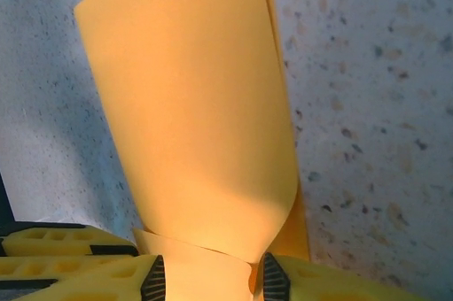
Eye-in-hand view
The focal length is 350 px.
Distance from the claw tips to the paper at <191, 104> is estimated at 0.051 m.
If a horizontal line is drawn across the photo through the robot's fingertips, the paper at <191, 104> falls above it.
